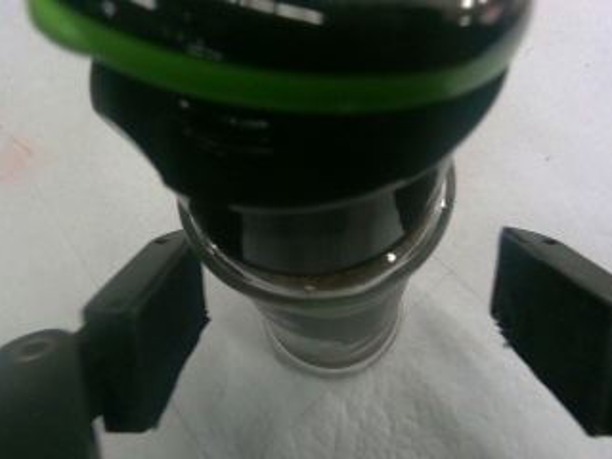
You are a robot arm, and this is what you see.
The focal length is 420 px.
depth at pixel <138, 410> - 2.6in
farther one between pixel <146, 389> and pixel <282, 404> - Pixel <282, 404>
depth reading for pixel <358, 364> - 4.8in
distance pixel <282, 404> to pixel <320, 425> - 0.5in
